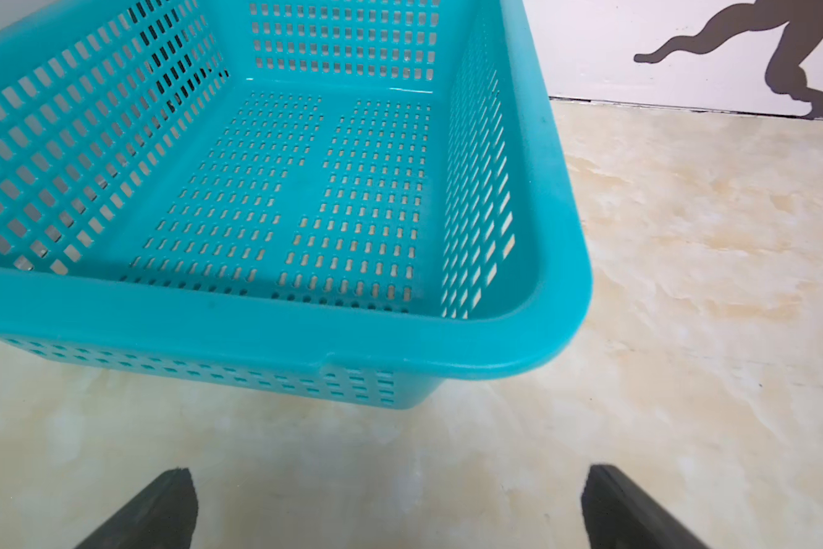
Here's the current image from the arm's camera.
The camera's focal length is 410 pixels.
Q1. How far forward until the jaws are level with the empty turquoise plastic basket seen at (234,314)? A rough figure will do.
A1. 20 mm

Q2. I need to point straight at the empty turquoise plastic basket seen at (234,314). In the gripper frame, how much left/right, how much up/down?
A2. 34 mm left; 34 mm up

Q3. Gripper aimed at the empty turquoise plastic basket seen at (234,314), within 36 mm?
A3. no

